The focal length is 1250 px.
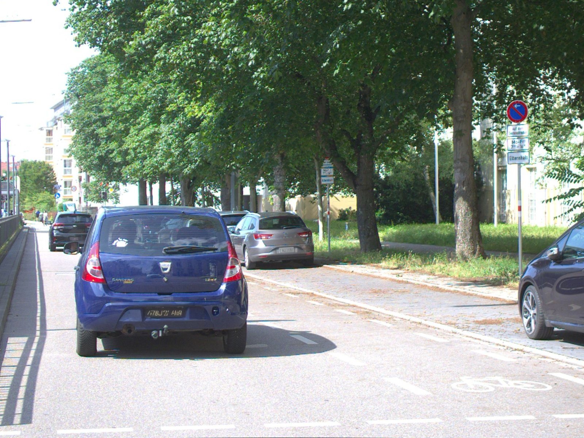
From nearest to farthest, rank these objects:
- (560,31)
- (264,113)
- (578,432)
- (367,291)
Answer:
(578,432) → (367,291) → (560,31) → (264,113)

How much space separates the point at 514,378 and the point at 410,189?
61679 millimetres

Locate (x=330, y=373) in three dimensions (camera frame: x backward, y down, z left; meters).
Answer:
(-11.09, 1.36, -0.34)

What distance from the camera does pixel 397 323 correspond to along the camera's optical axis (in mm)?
16370

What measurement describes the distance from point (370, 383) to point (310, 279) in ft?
54.0

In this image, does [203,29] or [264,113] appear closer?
[203,29]

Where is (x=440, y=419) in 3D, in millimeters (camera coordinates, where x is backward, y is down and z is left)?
(-8751, 1394, -1034)

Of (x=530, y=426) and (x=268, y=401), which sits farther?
(x=268, y=401)

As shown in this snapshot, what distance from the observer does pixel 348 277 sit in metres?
26.9

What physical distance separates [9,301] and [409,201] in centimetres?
5671

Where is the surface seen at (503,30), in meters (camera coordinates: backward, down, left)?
(-32.00, -4.78, -5.40)

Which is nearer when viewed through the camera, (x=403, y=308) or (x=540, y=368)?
(x=540, y=368)

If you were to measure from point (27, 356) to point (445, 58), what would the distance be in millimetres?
17356

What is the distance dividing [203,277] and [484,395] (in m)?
3.06

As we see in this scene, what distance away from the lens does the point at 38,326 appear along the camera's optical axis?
15593mm

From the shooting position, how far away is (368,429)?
841 cm

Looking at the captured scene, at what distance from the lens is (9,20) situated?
44.4 meters

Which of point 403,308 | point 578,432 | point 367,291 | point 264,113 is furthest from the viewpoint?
point 264,113

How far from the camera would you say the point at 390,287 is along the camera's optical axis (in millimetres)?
23030

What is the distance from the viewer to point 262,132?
3493 centimetres

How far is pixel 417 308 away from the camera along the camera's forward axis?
18740 millimetres

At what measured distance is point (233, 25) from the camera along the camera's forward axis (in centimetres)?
2787

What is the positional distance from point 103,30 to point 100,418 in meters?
23.7
